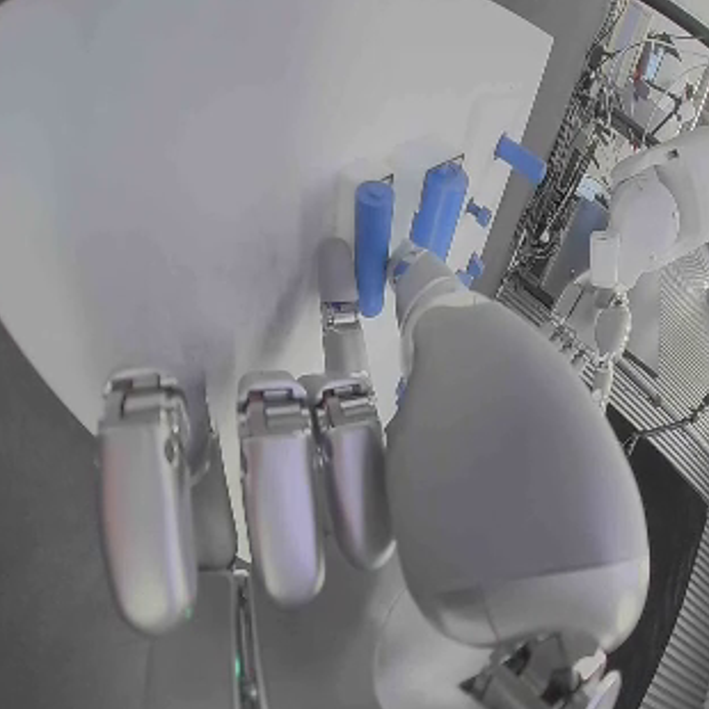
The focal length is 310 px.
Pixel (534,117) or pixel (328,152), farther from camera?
pixel (534,117)
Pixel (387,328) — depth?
240 mm
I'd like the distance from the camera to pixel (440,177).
131 mm
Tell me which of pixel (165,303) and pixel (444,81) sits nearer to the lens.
pixel (165,303)
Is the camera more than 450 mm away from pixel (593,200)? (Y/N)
Y
